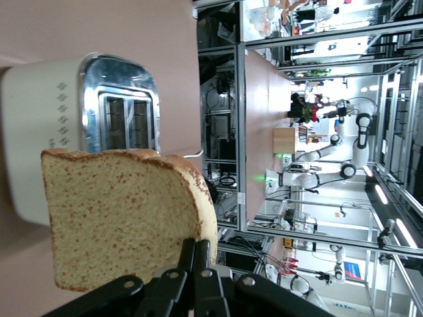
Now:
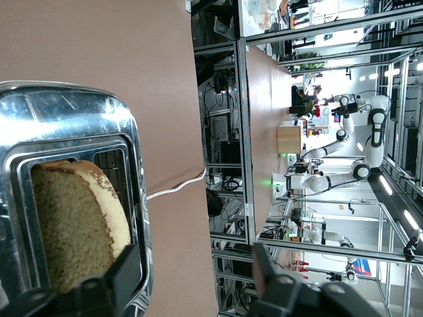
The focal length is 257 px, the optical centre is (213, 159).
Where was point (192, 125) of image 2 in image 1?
[192, 111]
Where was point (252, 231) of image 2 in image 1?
[243, 218]
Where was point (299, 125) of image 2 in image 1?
[294, 127]
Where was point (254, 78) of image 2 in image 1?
[252, 79]
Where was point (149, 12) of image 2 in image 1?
[163, 17]
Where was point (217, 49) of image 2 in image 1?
[219, 52]
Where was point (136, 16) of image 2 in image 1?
[154, 20]
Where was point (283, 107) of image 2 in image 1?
[281, 111]
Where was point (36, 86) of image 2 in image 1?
[109, 56]
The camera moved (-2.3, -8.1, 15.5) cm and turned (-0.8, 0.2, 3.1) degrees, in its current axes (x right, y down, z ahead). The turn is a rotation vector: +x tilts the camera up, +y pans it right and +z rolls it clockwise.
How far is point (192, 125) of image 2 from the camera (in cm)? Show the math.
Same point in image 1: (192, 111)
Lens distortion: small
With the camera's turn undone = (192, 111) rotated by (0.8, -0.2, -3.1) degrees = (188, 108)
Disparity in y = 108 - 125 = -17 px
Pixels from centre = 108 - 159 = -51 px
Depth = (focal length * move down - pixels from centre * move ahead) / disparity = (257 * (-8.1) - (-51) * 15.5) / (-17) = (-2081.7 - (-790.5)) / (-17) = -1291.2 / (-17) = 76.0 cm
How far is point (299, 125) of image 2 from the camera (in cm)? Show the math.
Same point in image 1: (294, 127)
Lens distortion: small
With the camera's turn undone = (294, 127) rotated by (0.8, -0.2, -3.1) degrees = (291, 119)
Disparity in x = 291 - 299 = -8 px, too small to triangulate
Depth by eye ~ 232.8 cm
